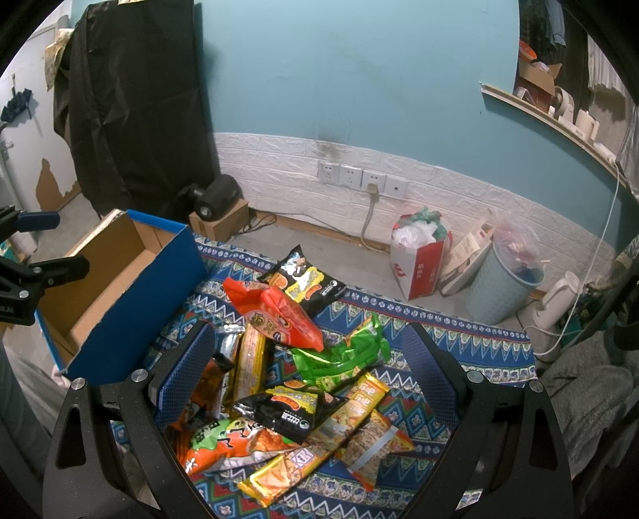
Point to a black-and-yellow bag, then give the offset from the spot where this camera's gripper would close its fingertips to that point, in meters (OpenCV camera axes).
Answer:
[304, 280], offset (-0.009, -0.003, 0.250)

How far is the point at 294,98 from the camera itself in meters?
0.728

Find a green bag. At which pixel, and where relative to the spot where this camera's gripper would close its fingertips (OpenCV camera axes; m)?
[344,355], offset (0.042, 0.083, 0.155)

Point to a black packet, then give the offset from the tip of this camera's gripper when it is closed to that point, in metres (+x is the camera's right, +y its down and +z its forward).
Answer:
(288,407), offset (-0.022, 0.112, 0.083)

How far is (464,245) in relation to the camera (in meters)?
0.745

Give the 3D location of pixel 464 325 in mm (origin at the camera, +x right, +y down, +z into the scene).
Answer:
(254, 110, 335)

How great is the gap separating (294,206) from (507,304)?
93.4 centimetres

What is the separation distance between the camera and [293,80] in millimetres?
680

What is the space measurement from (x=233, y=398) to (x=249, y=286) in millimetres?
147

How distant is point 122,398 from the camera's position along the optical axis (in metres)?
0.052

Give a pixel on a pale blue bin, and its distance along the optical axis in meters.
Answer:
(503, 288), 0.596 meters

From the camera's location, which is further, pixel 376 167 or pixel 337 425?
pixel 376 167

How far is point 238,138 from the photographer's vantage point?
36.33 inches

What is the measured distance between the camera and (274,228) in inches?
43.90

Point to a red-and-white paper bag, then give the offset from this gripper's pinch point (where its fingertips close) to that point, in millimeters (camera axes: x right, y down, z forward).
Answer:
(419, 260), offset (332, -31, 561)

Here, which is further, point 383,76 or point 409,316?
point 383,76

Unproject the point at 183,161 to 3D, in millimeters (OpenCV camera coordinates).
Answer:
(-517, -397, 859)

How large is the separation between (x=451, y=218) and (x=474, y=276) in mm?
238

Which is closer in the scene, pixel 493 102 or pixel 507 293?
pixel 493 102

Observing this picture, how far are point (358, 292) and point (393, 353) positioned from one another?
113 mm

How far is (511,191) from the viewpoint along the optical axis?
0.598 metres

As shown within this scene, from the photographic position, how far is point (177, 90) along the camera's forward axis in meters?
0.666

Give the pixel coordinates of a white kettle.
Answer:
[559,304]
